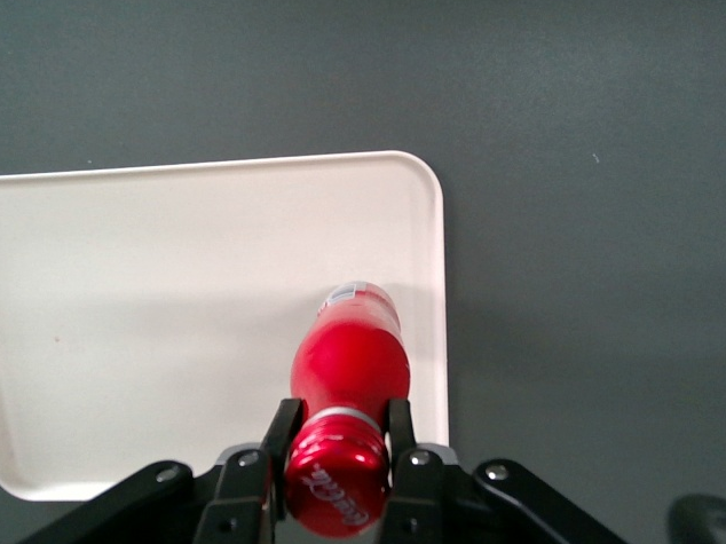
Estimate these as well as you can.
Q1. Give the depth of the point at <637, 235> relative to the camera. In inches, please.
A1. 12.0

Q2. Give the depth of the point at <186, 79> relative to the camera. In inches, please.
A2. 12.1

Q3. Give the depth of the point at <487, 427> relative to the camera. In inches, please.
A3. 13.2

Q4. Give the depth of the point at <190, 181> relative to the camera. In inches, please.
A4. 12.6

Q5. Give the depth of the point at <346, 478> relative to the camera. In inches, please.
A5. 4.2

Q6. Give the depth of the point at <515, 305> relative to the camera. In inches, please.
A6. 12.6

